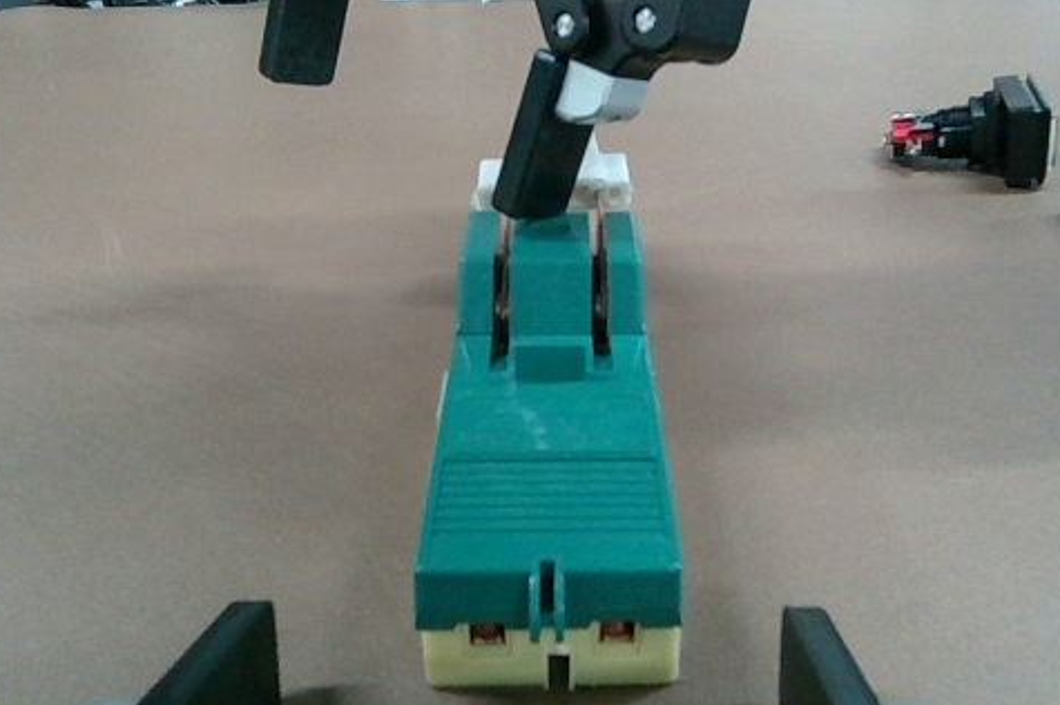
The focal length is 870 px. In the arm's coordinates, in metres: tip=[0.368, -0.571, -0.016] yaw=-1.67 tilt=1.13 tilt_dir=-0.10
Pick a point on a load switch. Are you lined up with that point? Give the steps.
Load switch: pixel (550, 454)
Going straight down, the gripper lands at: (528, 655)
Error right in the picture ≈ 0.004 m
Error up in the picture ≈ 0.016 m
Picture right, in the arm's axes = (cos(yaw), sin(yaw)) = (cos(-1.67), sin(-1.67)) = (-0.099, -0.995)
Picture up, in the arm's axes = (-sin(yaw), cos(yaw)) = (0.995, -0.099)
Move = error right · picture right + error up · picture up = 0.004 · (-0.099, -0.995) + 0.016 · (0.995, -0.099) = (0.016, -0.006) m
Target = tip + move = (0.368, -0.571) + (0.016, -0.006) = (0.384, -0.577) m
Distance to move = √(0.016² + (-0.006)²) = 0.017 m
Lined up (within 0.02 m)? 0.017 < 0.02, so yes
